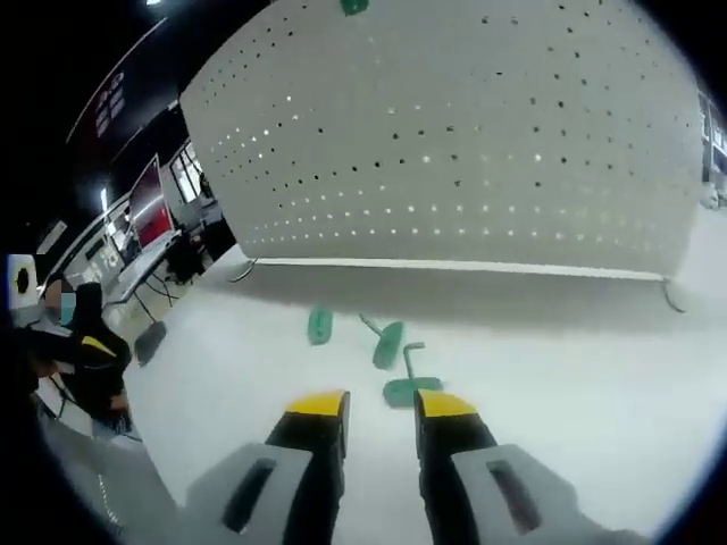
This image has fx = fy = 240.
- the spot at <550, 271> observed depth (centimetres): 22
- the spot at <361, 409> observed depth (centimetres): 17
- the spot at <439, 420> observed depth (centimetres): 8
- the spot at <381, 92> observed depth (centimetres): 17
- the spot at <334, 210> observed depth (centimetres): 28
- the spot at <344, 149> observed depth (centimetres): 22
